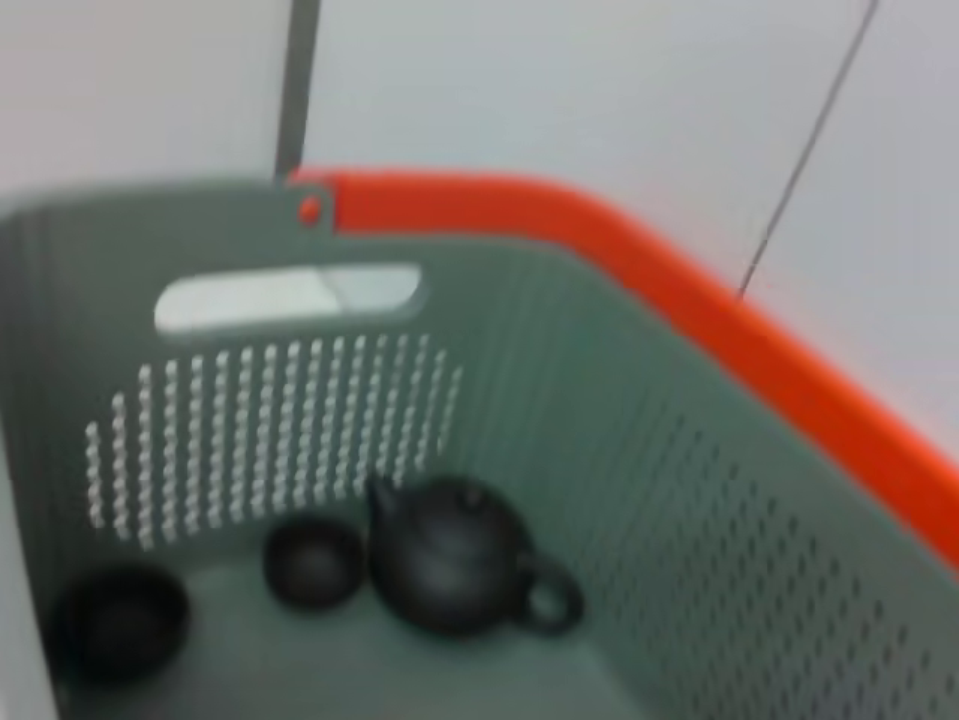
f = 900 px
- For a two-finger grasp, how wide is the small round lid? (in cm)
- 4.6 centimeters
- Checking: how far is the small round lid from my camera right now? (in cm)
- 42.7 centimeters
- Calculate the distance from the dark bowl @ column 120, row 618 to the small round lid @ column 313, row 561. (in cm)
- 8.5 centimeters
